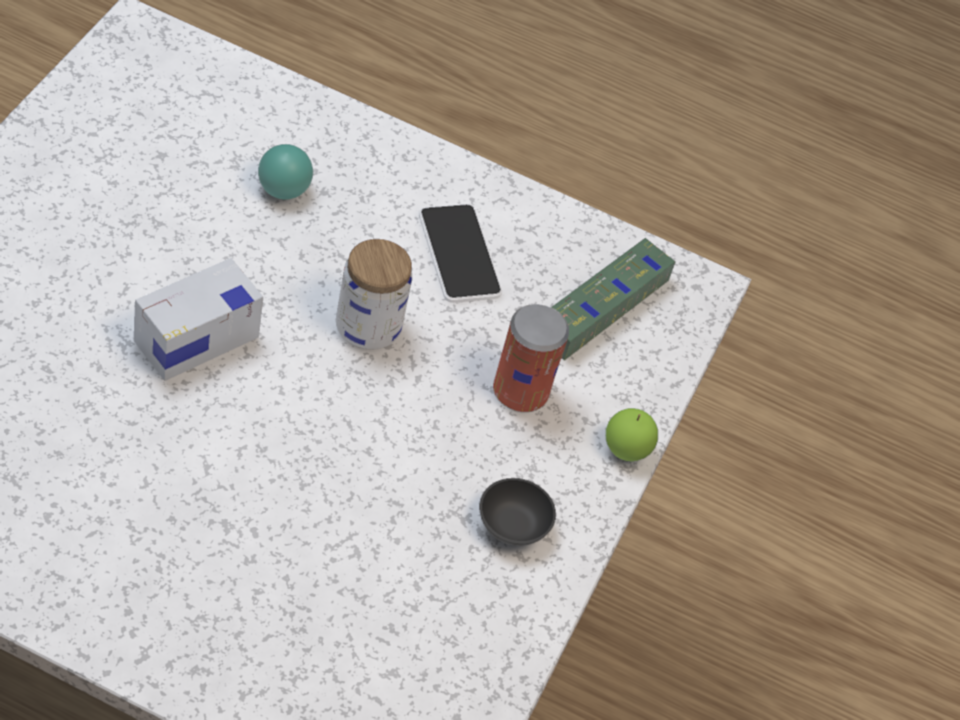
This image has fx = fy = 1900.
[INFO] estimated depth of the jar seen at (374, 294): 2.1 m
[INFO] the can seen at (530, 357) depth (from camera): 2.1 m
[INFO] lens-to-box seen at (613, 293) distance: 2.3 m
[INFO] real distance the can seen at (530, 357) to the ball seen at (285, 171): 0.4 m
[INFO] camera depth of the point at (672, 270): 2.3 m
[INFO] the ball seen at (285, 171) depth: 2.3 m
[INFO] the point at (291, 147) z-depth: 2.3 m
